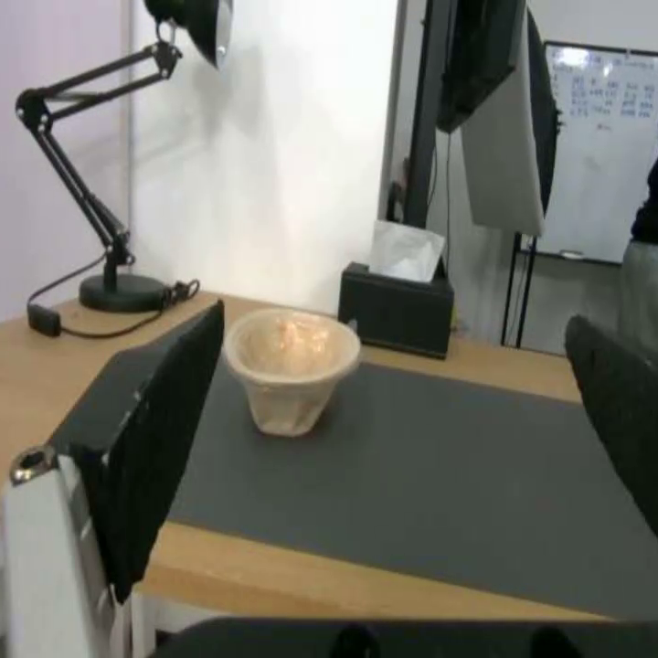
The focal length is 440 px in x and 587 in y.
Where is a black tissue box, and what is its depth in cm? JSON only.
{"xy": [404, 316], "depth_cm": 76.7}
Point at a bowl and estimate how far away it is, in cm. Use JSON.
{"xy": [288, 357], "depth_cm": 56.7}
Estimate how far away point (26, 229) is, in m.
0.978
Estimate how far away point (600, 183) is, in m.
2.585
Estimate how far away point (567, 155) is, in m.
2.591
